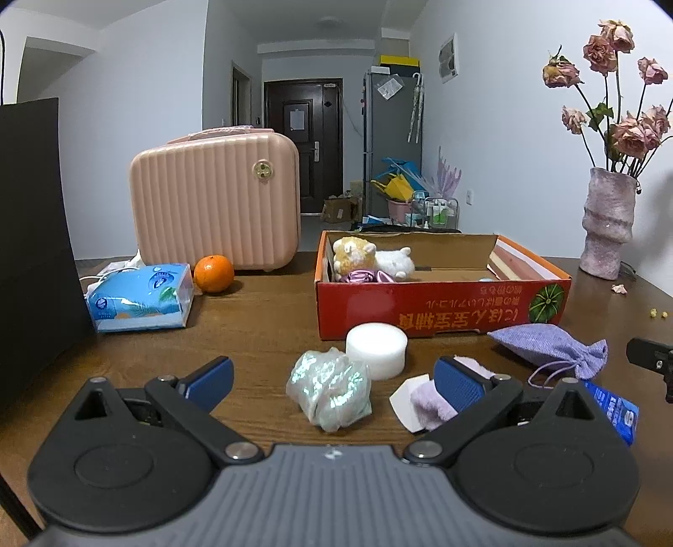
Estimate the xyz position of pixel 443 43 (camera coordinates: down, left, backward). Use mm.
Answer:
(-1828, -838, -1799)

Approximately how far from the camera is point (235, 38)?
264.2cm

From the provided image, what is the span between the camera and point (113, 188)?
241.5cm

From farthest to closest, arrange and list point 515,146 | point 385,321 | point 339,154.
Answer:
point 339,154 → point 515,146 → point 385,321

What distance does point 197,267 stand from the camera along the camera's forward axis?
443 millimetres

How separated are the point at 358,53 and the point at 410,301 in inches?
186.87

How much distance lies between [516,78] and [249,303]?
1487 mm

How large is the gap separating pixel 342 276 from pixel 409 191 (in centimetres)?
234.7

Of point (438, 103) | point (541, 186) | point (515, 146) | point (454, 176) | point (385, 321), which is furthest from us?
point (438, 103)

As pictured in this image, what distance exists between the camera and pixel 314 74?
3.896m

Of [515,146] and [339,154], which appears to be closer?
[515,146]

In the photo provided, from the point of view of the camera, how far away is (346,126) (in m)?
4.259

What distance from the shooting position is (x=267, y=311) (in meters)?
0.410

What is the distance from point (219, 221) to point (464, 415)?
483 mm

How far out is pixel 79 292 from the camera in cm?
31.8

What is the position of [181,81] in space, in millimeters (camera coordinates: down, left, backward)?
(-1732, 1326, -2082)

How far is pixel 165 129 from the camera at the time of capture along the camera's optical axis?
2244 mm

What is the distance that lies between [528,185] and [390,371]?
1.258 metres

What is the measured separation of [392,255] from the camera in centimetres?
45.7

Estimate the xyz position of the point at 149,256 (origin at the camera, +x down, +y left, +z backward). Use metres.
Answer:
(-0.044, 0.336, -0.499)

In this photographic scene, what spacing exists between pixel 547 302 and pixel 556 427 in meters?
0.340

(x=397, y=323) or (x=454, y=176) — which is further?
(x=454, y=176)

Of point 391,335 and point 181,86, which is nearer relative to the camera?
point 391,335
